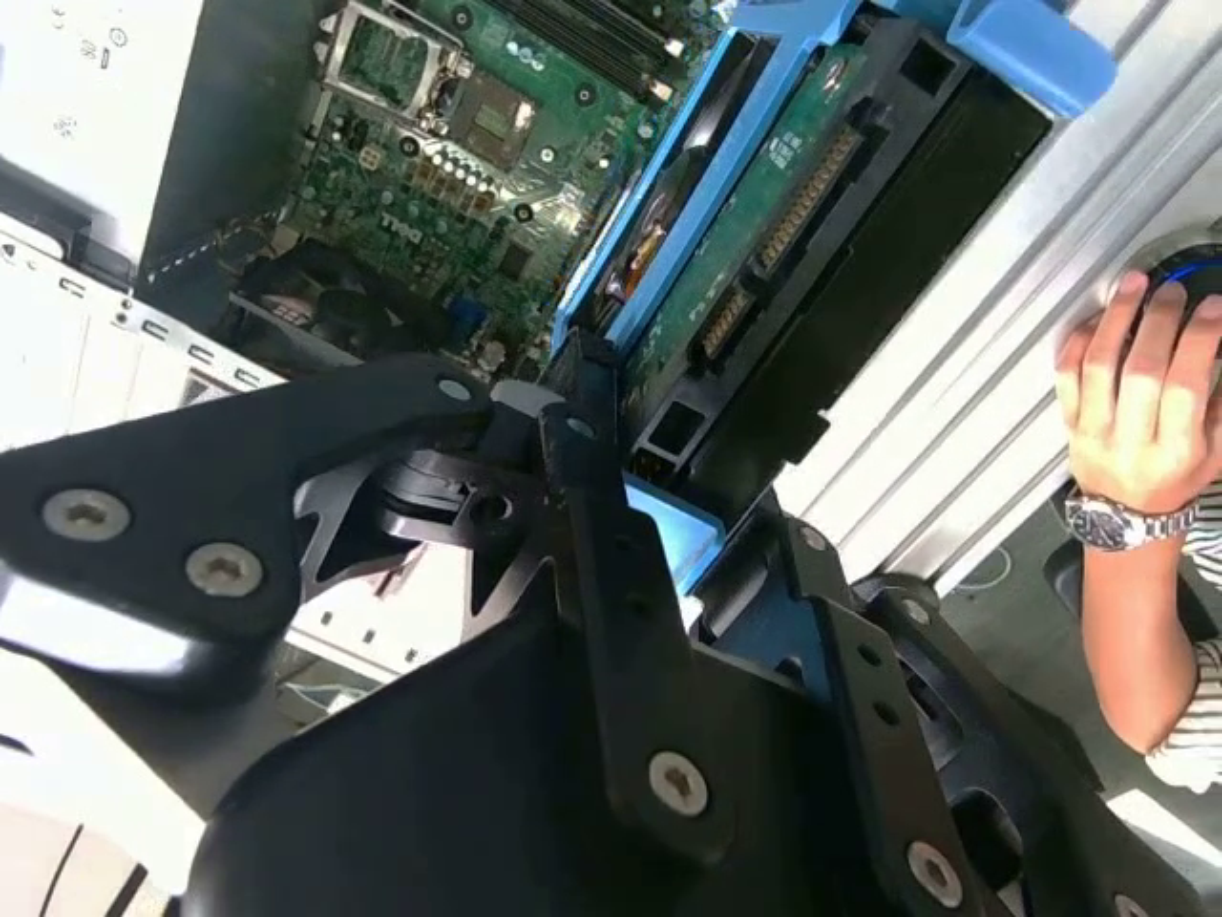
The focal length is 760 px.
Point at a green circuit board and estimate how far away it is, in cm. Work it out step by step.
Pixel: (799, 138)
Edges: (628, 409), (854, 48)
Apparent size = sqrt((854 - 628)^2 + (409 - 48)^2) = 426 px
Physical size ≈ 6.8 cm
Depth = focal length * physical size / apparent size = 760 * 6.8 / 426 = 12.1 cm
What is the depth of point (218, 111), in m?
0.331
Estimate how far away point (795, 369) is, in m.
0.121
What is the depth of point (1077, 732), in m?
1.821
